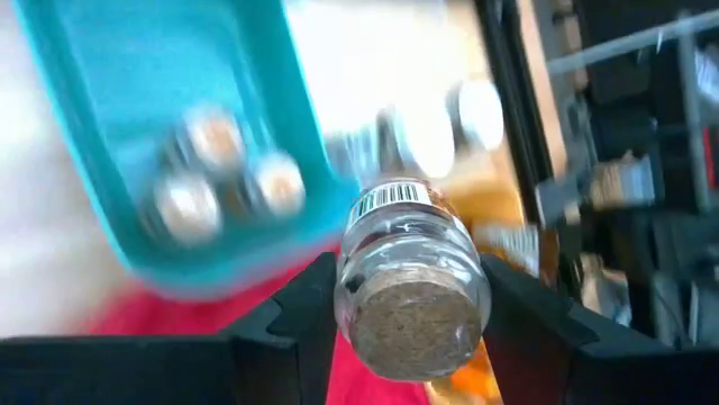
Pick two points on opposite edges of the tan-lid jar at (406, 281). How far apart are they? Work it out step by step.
Physical size ≈ 4.3 cm
Edge pixels: (339, 329), (470, 237)
Size in pixels = √((470 - 339)² + (329 - 237)²) = 160 px
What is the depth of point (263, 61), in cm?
27.3
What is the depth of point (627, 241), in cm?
44.7
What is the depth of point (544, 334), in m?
0.07
